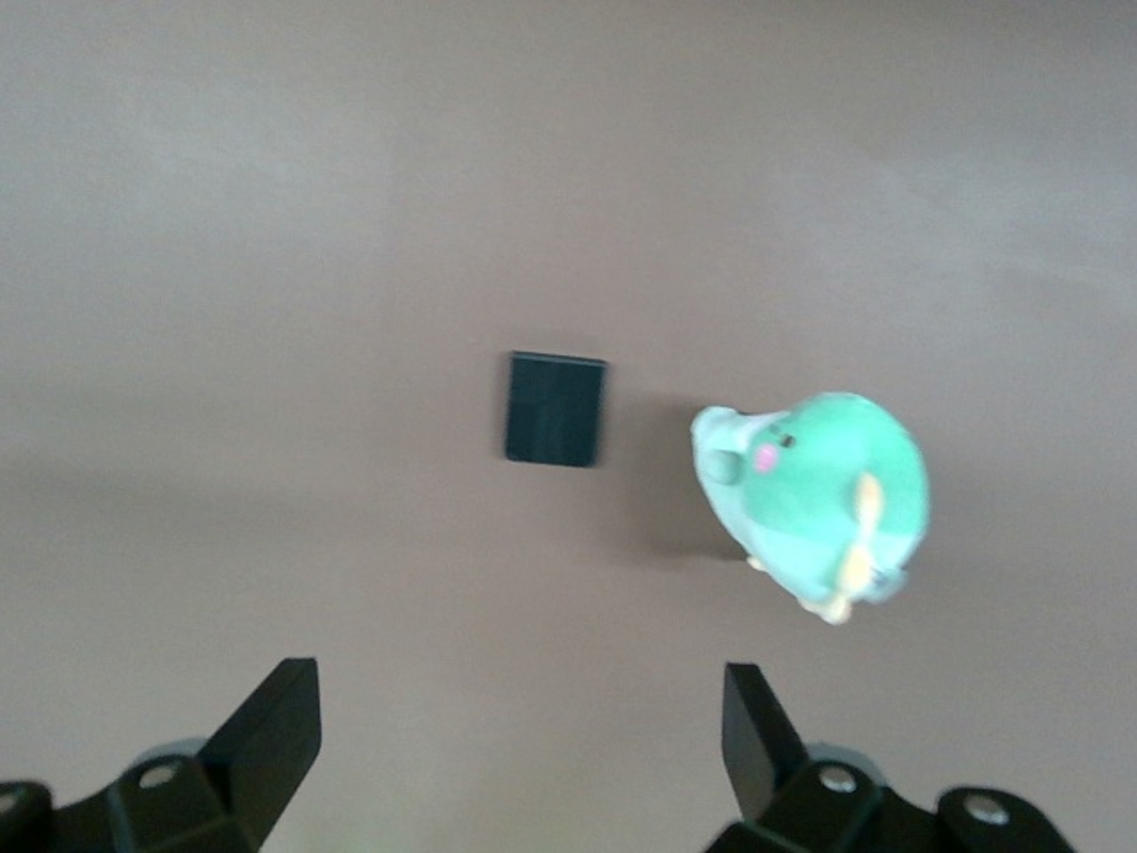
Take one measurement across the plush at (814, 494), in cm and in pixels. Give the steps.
Physical size ~ 12.9 cm
Edges: (803, 401), (829, 622)
Size in pixels = sqrt((829 - 803)**2 + (622 - 401)**2) = 223 px
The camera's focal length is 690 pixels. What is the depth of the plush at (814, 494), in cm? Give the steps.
Distance = focal length * physical size / size in pixels = 690 * 12.9 / 223 = 39.9 cm
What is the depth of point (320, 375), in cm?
53.1
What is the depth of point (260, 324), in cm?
52.2
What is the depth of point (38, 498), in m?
0.546
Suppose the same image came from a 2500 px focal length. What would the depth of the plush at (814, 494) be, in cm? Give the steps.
Distance = focal length * physical size / size in pixels = 2500 * 12.9 / 223 = 144.6 cm
